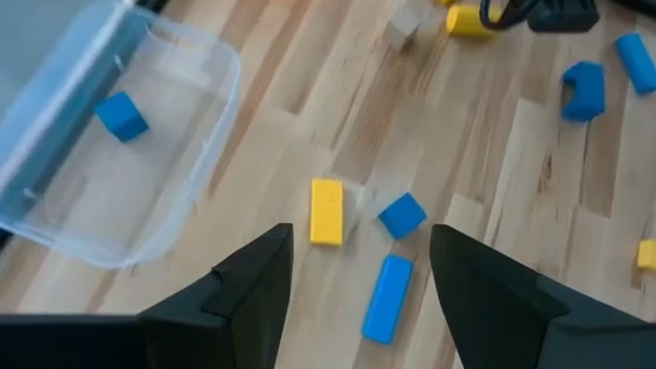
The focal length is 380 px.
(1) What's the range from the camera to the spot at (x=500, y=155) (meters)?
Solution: 0.410 meters
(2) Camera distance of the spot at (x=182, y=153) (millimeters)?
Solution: 367 millimeters
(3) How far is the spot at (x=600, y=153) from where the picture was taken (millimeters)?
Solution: 427 millimeters
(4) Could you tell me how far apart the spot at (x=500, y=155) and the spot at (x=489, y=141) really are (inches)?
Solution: 0.7 inches
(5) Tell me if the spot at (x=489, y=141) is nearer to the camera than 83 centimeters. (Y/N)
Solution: Y
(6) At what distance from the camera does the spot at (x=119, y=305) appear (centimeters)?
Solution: 32.6 centimeters
